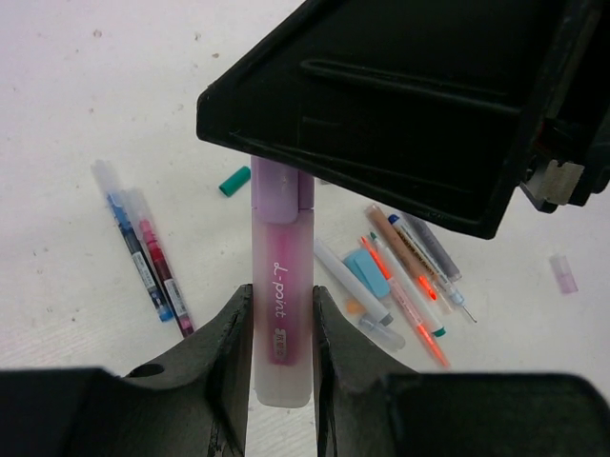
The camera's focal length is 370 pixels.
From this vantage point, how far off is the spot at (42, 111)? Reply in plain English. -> The camera sees the spot at (42, 111) at a depth of 31.0 centimetres.
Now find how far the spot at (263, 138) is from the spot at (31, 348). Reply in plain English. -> Between the spot at (31, 348) and the spot at (263, 138), the distance is 26.1 centimetres.
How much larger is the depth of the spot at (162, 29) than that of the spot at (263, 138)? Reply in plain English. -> The difference in camera distance, the spot at (162, 29) minus the spot at (263, 138), is 25.1 centimetres.
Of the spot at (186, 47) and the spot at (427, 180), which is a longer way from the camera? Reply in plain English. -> Between the spot at (186, 47) and the spot at (427, 180), the more distant from the lens is the spot at (186, 47).
